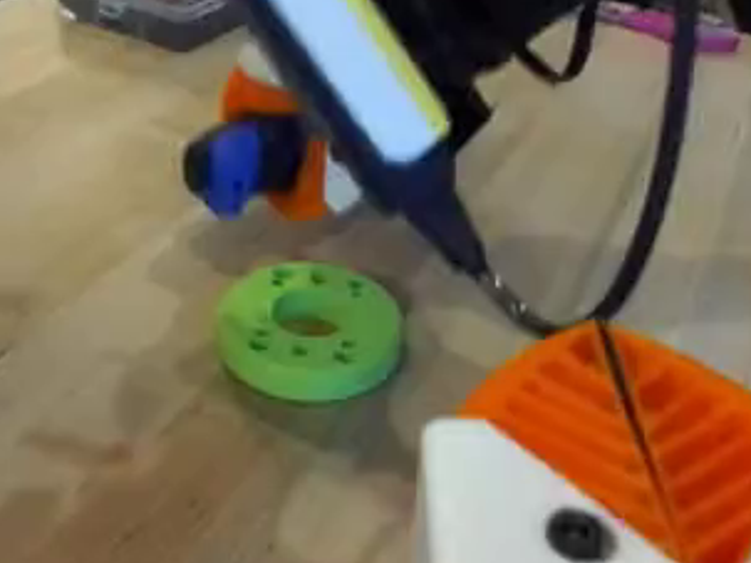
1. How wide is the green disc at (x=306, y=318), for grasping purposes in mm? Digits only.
86
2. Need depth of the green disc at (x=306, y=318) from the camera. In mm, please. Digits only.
456
